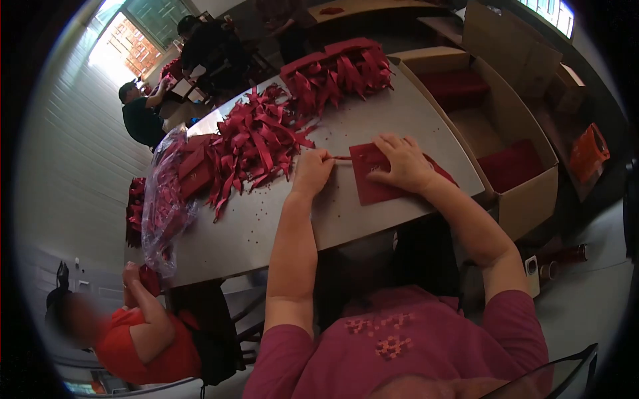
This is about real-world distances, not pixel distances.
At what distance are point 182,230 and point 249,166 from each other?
295 millimetres

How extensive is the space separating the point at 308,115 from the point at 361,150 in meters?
0.21

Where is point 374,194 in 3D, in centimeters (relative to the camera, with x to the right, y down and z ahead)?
(9.7, -3.5, 41.6)

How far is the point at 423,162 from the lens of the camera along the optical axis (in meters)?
0.36

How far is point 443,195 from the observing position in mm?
324

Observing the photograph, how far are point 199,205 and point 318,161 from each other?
1.316 ft

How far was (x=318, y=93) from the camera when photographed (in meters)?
0.51

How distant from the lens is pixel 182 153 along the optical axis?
0.61m

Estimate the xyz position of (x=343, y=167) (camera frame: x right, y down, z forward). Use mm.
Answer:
(38, -106, 480)

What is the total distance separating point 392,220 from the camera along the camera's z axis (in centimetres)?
42.3

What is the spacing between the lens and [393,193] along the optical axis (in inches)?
16.22

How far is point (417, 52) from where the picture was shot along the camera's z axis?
0.63m

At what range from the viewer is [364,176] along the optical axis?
41.5cm

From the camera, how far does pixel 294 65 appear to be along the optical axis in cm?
47.1

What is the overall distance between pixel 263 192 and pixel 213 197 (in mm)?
177

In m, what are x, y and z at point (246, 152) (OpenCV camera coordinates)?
(-0.218, -0.159, 0.507)
